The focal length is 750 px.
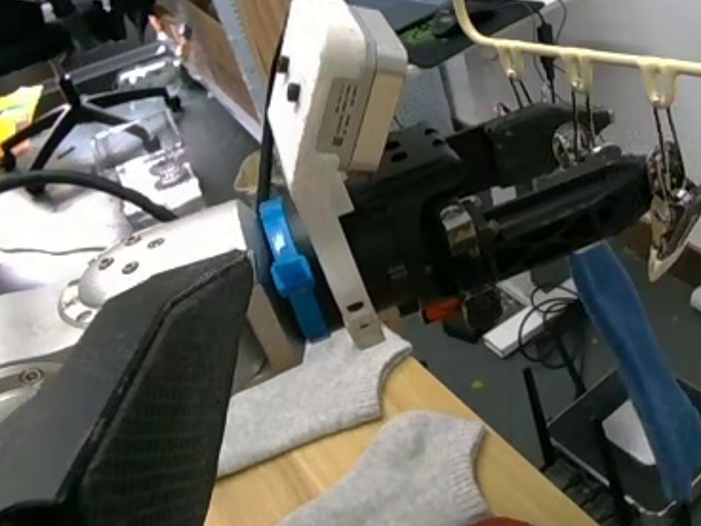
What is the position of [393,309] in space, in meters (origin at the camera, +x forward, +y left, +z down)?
(0.227, -0.013, 0.014)

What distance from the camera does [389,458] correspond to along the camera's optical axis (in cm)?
43.9

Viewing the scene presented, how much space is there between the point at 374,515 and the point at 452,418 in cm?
7.5

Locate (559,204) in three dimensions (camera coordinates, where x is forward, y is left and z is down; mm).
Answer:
(219, -63, -18)

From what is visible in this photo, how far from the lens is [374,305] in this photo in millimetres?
221

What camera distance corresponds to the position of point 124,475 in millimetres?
73

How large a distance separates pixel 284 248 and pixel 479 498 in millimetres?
235

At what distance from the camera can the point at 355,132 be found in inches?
7.71

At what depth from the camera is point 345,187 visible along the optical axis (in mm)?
208

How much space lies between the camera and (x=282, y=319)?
0.22 metres

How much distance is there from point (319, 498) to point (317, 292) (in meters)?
0.25

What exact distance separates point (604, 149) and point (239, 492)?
0.33 m

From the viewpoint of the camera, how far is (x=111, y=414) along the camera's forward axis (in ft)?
0.23

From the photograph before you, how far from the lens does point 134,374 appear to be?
2.93 inches

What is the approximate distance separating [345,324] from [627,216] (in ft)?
0.30

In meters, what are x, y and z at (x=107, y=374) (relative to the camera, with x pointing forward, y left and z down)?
(0.075, 0.023, 0.010)

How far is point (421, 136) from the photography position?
23.4cm

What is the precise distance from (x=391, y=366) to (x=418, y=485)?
0.349 ft
